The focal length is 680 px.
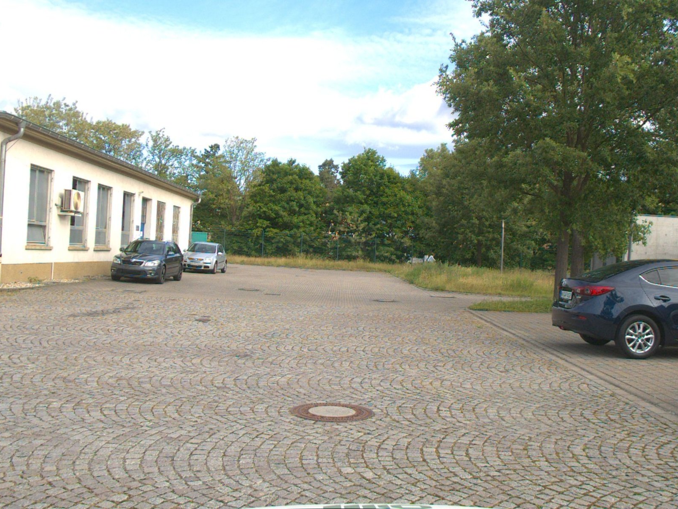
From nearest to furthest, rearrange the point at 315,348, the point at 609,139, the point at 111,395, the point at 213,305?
the point at 111,395 → the point at 315,348 → the point at 213,305 → the point at 609,139

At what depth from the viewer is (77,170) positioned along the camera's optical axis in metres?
23.0

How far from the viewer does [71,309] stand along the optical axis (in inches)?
555

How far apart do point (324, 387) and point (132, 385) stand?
6.63 ft

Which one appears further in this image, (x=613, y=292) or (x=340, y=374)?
(x=613, y=292)

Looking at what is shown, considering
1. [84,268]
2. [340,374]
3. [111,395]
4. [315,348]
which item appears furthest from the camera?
[84,268]

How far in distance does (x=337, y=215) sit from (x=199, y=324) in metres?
56.9

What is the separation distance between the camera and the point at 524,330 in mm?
13483

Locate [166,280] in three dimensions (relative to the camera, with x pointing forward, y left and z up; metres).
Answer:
(25.87, 6.51, -0.94)

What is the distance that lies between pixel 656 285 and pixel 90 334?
8753 millimetres

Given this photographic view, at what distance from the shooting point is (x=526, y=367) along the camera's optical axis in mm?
9180

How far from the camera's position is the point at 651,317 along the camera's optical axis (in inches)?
400

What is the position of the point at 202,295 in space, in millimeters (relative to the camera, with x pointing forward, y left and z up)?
(20298, 4044, -1142)

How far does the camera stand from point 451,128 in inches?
775

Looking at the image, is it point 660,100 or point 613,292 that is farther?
point 660,100

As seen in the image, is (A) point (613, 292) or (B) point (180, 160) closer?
(A) point (613, 292)

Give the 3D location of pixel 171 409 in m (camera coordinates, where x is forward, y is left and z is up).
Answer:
(6.20, 1.51, -1.33)

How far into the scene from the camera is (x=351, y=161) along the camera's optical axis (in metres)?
68.6

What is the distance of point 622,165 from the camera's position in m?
16.8

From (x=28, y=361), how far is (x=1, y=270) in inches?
443

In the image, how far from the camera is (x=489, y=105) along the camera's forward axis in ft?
55.5

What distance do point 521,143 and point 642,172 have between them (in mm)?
3088

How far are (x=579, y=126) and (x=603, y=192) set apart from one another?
3.49 metres
